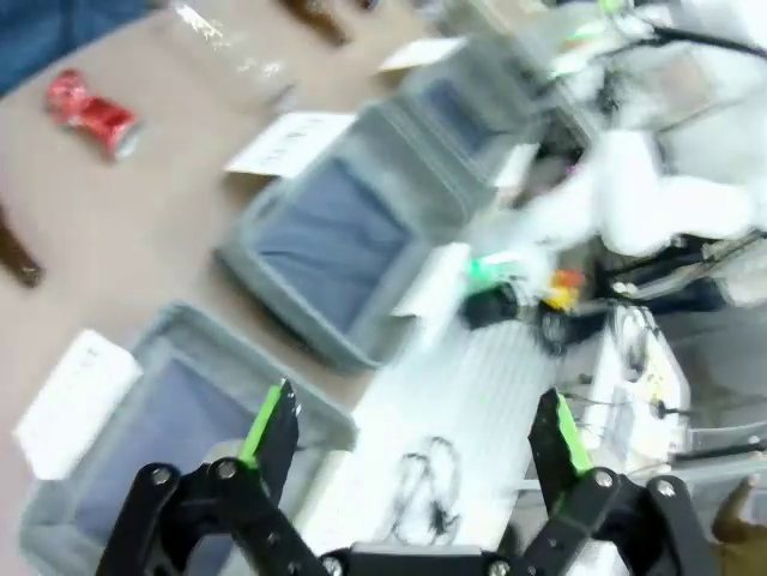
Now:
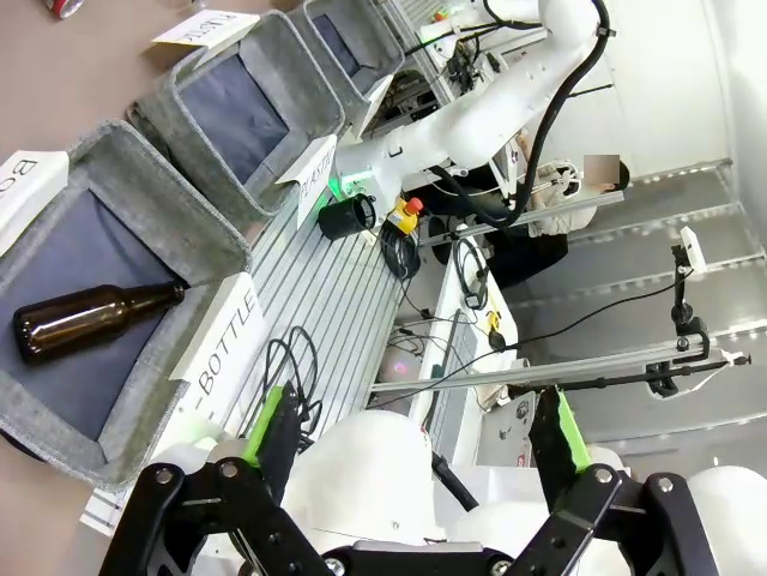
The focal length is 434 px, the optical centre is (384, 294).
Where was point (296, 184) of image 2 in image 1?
[413, 318]
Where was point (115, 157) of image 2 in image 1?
[193, 329]
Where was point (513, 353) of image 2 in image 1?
[674, 418]
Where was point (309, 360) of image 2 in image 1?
[450, 470]
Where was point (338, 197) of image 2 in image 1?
[479, 282]
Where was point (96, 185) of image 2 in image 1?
[182, 353]
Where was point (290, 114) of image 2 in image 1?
[408, 218]
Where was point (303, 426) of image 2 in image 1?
[440, 537]
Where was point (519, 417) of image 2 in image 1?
hidden
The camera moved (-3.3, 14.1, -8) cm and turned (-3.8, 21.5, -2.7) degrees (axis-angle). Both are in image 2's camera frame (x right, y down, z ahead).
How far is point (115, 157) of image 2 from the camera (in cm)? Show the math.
Match in image 1: (193, 329)
Lens distortion: too large to triangulate
Depth by eye ~ 38.0 cm
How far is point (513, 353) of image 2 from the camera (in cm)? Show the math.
Match in image 1: (674, 418)
Lens distortion: too large to triangulate
Depth by eye ~ 156.0 cm
